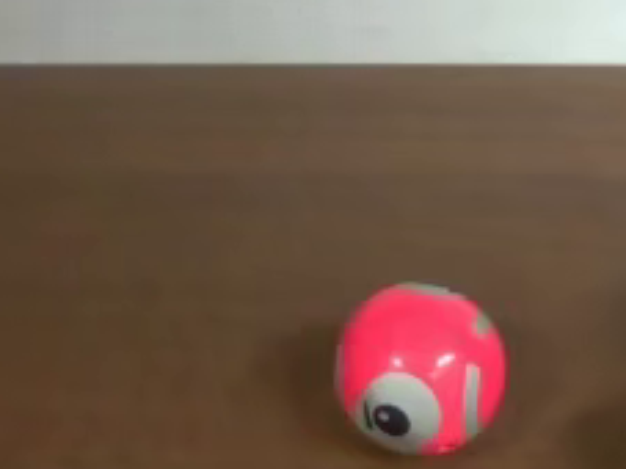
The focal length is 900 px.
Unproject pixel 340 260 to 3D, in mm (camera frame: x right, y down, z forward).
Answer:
(14, 12, 424)

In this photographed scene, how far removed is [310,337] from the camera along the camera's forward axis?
37.6 centimetres

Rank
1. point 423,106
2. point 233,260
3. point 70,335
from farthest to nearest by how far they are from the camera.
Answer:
point 423,106 > point 233,260 > point 70,335

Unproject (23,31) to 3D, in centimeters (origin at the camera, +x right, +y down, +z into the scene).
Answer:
(-19.9, -14.1, 64.0)

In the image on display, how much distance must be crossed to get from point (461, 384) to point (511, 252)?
14.4cm

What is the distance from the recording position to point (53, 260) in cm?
43.7

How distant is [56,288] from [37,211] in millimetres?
74

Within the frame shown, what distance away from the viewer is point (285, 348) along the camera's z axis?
1.222 feet

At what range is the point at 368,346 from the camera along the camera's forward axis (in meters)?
0.296

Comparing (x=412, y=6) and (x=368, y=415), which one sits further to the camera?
(x=412, y=6)

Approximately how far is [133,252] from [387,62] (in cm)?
25.7

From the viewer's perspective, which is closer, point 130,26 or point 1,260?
point 1,260

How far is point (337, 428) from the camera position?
1.089 feet

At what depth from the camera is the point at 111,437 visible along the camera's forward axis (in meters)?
0.337

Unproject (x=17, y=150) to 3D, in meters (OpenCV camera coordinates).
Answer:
(-0.170, -0.049, 0.538)

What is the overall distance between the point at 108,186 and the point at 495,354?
270 mm

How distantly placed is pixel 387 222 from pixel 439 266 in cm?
4.6

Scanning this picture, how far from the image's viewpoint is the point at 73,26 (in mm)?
632

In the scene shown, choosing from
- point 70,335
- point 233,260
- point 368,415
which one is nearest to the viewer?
point 368,415

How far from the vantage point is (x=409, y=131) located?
0.531 meters

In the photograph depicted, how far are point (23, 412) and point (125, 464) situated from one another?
53 millimetres

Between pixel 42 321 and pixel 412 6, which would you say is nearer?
pixel 42 321

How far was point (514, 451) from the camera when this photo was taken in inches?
12.44
